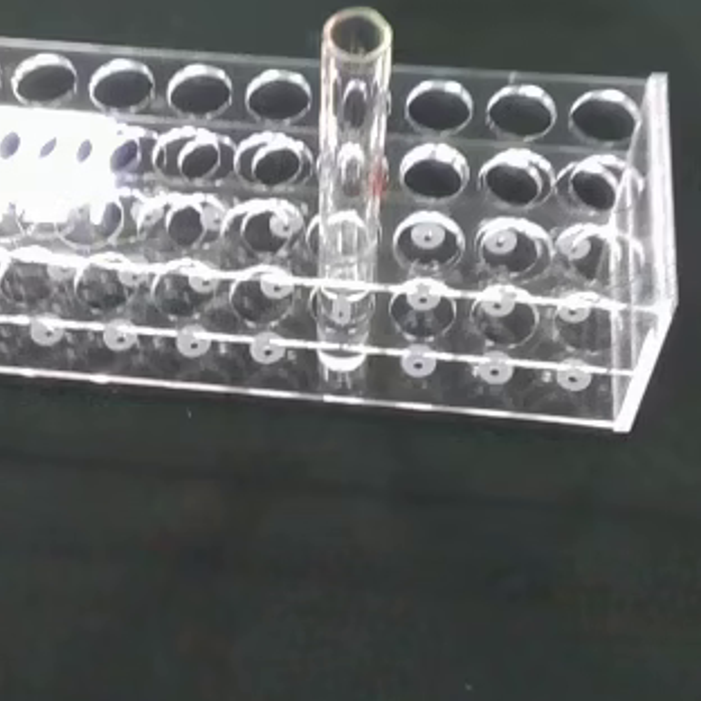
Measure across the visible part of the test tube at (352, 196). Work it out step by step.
Actual size ≈ 1.7 cm
Edges: (319, 195), (381, 197)
Size in the image = √((381 - 319)² + (197 - 195)²) = 62 px
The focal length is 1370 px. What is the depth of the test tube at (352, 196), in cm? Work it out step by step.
Depth = focal length × actual size / size in the image = 1370 × 1.7 / 62 = 37.6 cm
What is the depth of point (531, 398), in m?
0.423
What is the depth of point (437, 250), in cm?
38.0
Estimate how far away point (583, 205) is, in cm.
38.4
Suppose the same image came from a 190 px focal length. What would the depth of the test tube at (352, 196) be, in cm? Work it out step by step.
Depth = focal length × actual size / size in the image = 190 × 1.7 / 62 = 5.2 cm
